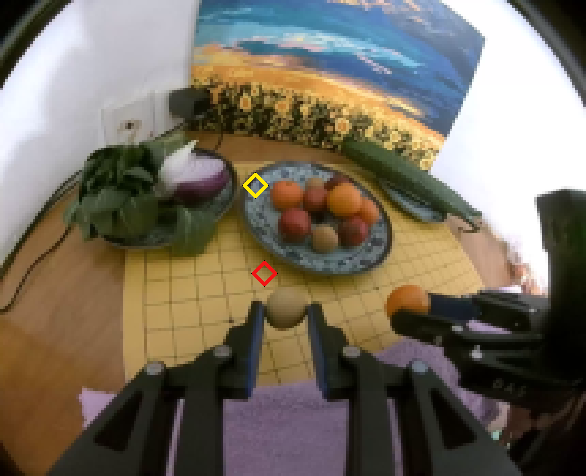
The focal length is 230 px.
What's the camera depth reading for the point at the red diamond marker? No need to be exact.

roughly 20 centimetres

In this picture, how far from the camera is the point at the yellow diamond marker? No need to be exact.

roughly 25 centimetres

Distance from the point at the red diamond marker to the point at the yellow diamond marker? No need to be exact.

roughly 11 centimetres

